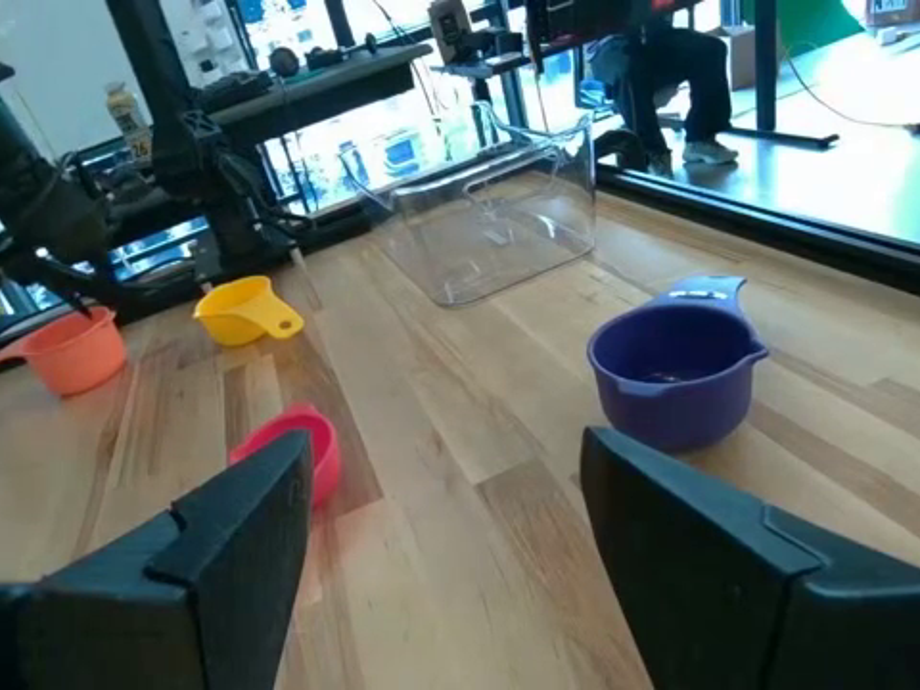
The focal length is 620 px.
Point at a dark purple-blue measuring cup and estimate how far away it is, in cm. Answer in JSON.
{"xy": [675, 353], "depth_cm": 33.4}
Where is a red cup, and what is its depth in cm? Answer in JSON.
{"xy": [326, 468], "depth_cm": 33.4}
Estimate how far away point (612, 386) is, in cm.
29.1
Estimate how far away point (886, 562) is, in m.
0.063
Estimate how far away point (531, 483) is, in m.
0.312
